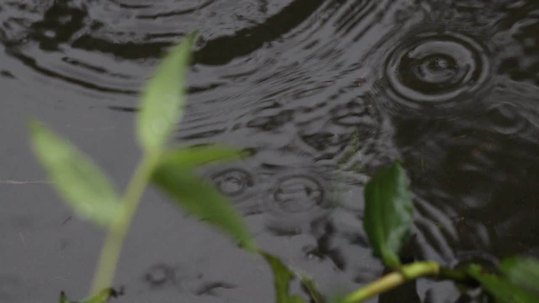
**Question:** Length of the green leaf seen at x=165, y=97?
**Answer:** 4.1 centimeters or so.

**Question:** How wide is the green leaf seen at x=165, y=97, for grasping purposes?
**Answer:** roughly 1.4 centimeters

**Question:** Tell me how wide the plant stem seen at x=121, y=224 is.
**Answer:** Close to 0.6 centimeters.

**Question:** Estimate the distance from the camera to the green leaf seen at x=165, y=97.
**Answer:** I'd estimate 32.1 centimeters.

